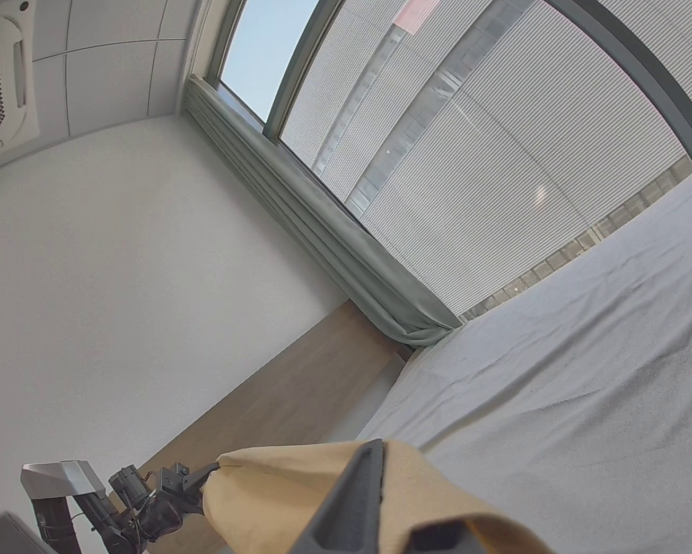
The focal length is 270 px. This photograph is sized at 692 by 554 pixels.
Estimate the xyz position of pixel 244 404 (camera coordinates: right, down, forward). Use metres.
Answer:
(-0.417, 0.494, 1.007)

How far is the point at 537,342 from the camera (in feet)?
1.931

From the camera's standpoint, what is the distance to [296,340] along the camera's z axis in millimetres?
1267

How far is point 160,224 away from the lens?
1370mm

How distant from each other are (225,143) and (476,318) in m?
1.857

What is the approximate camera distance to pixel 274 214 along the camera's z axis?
1.675 metres

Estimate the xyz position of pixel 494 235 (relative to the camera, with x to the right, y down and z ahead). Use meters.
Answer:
(0.647, -0.191, 1.097)

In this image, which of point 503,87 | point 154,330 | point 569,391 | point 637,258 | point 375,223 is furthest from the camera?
point 375,223

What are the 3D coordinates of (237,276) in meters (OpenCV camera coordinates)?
(-0.558, -0.008, 1.388)

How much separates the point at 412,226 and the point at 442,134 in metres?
0.463

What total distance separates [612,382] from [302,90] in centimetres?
184.1

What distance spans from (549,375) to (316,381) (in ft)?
3.131

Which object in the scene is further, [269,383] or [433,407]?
[269,383]

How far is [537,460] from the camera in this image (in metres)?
0.306

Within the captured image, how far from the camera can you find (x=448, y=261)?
128.5 cm

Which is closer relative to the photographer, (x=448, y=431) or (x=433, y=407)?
(x=448, y=431)

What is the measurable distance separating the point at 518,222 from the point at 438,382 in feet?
2.433

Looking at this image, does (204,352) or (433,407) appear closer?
(433,407)

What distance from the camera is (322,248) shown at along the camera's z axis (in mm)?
1488

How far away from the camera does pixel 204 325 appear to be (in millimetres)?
1172

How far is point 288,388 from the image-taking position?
3.662 feet

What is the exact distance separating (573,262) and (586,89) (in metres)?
0.657

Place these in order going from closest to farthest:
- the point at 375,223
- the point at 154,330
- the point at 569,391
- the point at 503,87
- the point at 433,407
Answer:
the point at 569,391 < the point at 433,407 < the point at 503,87 < the point at 154,330 < the point at 375,223
